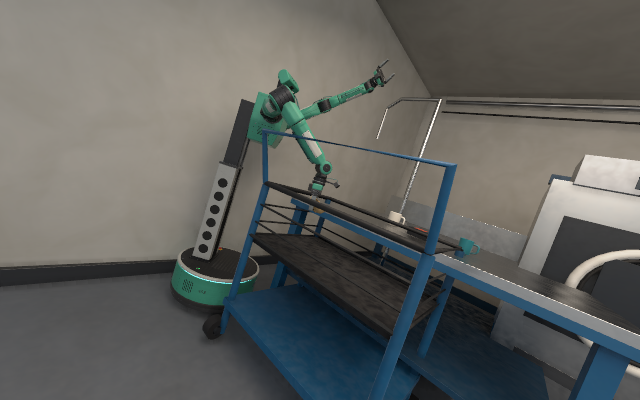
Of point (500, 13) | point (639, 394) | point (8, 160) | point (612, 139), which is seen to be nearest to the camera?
point (8, 160)

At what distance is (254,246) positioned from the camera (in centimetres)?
252.3

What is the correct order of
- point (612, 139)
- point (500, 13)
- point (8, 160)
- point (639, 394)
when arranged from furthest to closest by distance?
point (612, 139)
point (500, 13)
point (639, 394)
point (8, 160)

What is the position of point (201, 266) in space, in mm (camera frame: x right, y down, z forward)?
(-796, 447, 1636)

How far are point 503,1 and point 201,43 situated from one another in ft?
8.98

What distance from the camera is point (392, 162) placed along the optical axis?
4.21 meters

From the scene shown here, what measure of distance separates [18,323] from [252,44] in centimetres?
214.4

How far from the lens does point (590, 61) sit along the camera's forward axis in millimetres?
2644

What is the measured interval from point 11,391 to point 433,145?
197.97 inches

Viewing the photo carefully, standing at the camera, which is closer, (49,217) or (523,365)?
(49,217)

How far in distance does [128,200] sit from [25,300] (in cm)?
67.9

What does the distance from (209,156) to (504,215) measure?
404.4 centimetres

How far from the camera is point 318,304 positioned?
65.43 inches

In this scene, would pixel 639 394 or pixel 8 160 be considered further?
pixel 639 394

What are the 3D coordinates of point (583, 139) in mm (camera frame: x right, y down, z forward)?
(3487, -801, 3221)

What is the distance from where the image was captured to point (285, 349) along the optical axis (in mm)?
1149

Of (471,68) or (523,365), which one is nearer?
(523,365)

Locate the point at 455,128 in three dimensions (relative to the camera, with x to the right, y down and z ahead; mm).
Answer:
(2347, -1238, 4216)

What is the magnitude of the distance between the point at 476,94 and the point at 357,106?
2362mm

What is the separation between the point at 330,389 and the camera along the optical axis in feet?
3.31

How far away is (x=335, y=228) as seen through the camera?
352.2cm

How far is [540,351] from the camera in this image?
63.25 inches

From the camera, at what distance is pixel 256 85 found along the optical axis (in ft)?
6.67
